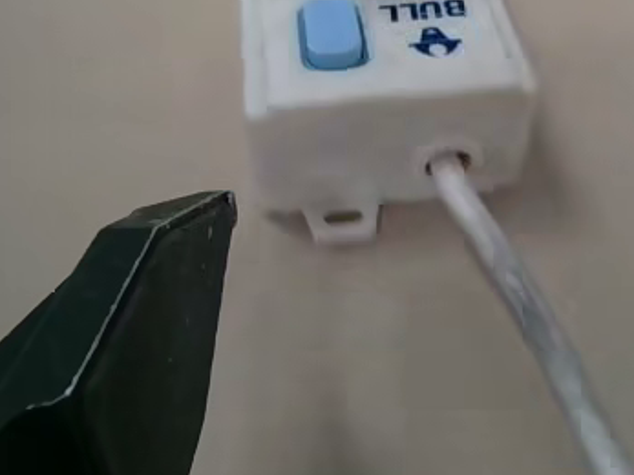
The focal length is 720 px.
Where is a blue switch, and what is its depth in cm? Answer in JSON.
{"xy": [329, 35], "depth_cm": 14.4}
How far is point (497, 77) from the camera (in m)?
0.143
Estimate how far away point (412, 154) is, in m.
0.148
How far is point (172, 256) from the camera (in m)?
0.077
